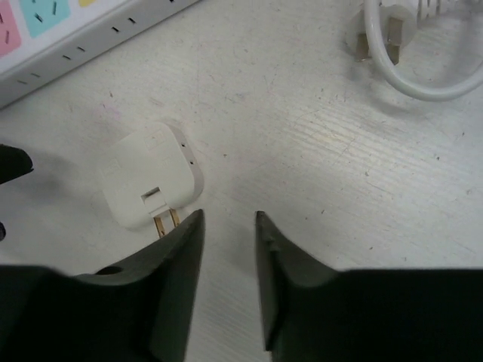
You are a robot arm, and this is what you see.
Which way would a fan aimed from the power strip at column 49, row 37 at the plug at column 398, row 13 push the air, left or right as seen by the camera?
right

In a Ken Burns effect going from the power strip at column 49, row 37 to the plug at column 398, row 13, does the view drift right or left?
right

